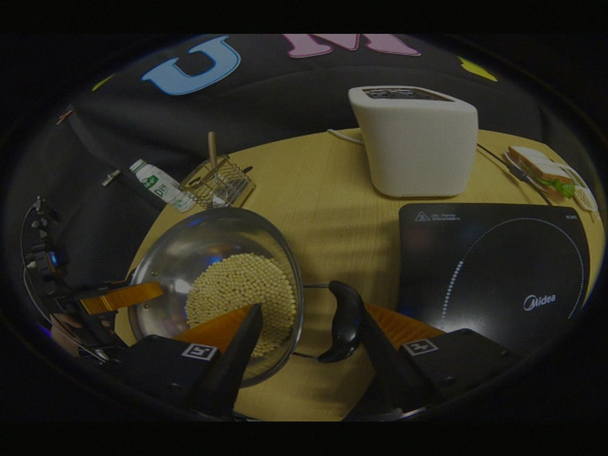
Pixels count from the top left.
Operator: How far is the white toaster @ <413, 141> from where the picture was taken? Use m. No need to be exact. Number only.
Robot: 0.14
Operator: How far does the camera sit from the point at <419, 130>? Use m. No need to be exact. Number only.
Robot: 0.13
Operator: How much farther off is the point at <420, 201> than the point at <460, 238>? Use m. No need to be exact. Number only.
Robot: 0.09
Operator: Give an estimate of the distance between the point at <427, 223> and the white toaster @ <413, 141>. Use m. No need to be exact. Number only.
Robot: 0.09
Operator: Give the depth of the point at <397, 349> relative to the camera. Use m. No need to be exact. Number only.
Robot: 0.07
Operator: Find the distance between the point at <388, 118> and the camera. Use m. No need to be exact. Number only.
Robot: 0.13
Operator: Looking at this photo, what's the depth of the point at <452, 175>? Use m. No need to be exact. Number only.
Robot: 0.16
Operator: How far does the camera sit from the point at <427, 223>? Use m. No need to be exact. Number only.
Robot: 0.15
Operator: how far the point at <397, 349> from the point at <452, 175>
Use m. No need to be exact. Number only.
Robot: 0.21
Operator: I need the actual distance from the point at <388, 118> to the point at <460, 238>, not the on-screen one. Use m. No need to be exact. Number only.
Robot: 0.14
